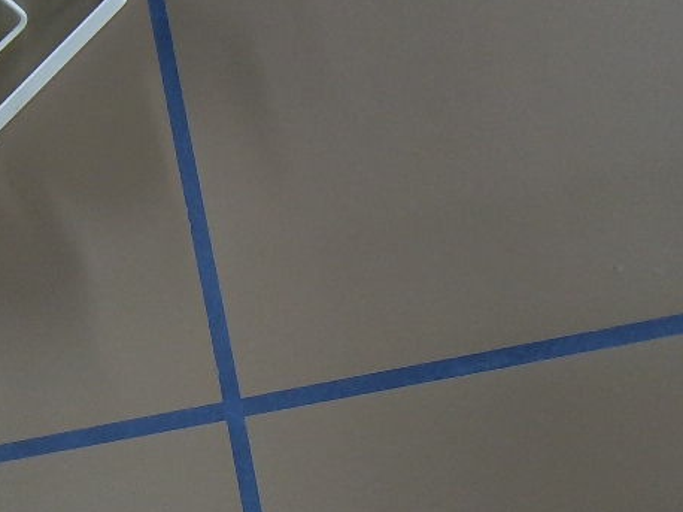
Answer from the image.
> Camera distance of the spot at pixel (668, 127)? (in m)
0.361 m
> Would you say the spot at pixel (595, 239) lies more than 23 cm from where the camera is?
yes
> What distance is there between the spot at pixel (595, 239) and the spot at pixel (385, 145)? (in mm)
117 mm
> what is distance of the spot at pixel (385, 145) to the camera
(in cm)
37.2 cm
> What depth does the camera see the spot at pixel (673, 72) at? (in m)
0.365 m
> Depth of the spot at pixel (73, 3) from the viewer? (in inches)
15.4 in
